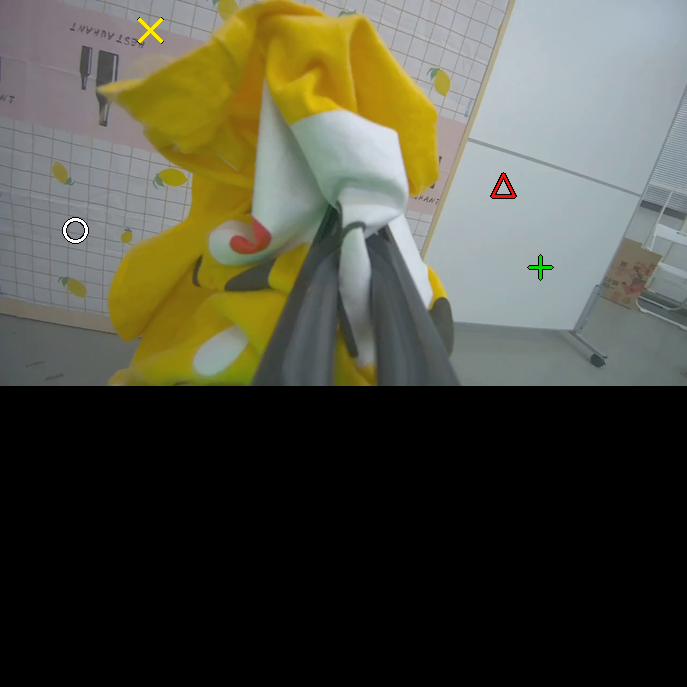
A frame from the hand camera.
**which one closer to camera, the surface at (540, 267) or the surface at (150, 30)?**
surface at (150, 30)

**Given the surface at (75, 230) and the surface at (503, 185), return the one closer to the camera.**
surface at (75, 230)

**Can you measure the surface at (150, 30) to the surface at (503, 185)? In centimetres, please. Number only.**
123.8

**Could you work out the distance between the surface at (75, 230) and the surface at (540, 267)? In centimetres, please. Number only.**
175.1

